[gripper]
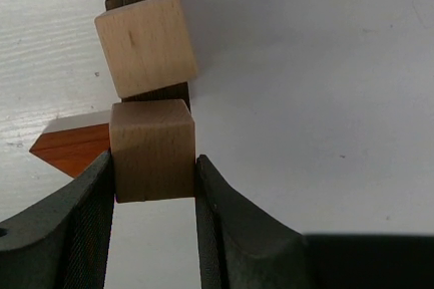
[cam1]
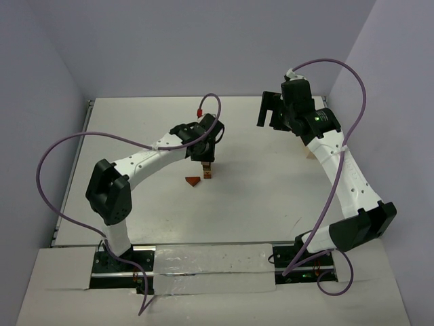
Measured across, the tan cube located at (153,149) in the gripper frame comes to 0.029 m.
